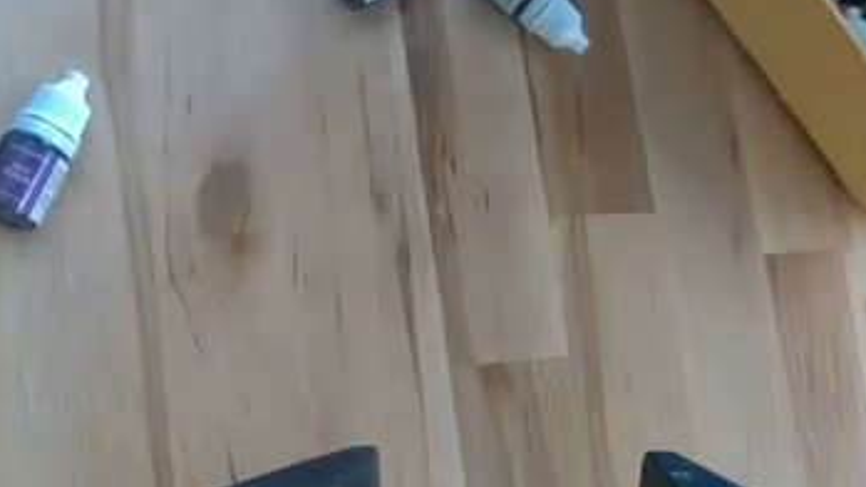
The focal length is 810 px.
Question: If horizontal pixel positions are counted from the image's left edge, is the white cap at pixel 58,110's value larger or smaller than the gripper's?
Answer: Smaller

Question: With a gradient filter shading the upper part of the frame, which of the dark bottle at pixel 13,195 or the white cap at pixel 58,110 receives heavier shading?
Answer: The white cap

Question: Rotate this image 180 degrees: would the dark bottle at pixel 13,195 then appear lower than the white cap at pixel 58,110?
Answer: No

